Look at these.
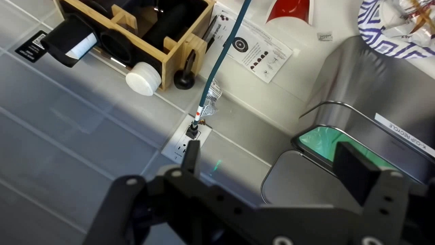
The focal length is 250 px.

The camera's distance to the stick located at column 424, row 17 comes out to 35.1 cm.
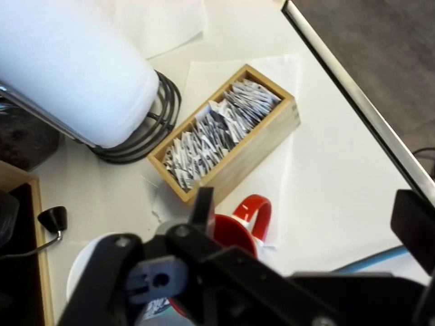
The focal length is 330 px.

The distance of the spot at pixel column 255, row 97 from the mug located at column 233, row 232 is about 17.3 cm.
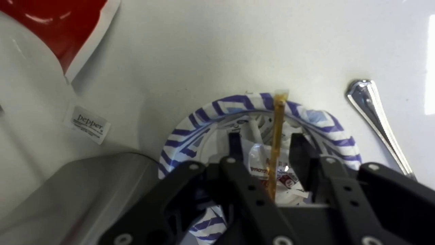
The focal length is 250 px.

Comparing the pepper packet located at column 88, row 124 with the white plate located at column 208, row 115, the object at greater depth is the pepper packet.
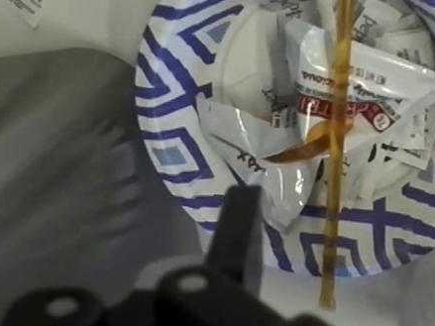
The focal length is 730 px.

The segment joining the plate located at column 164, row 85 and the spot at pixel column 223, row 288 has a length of 19.5 cm.
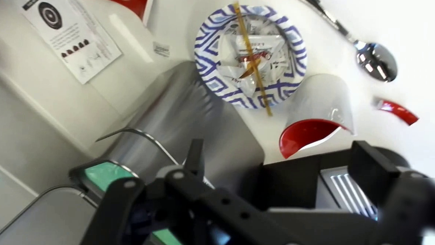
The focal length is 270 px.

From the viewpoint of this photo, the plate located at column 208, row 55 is 37.9 cm away.
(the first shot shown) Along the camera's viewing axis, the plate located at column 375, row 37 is 41.2 cm out.
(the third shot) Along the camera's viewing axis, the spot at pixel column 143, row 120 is 21.0 cm out.
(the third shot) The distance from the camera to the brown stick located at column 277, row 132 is 15.8 cm.
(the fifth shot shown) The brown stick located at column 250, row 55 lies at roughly 34.0 cm from the camera.
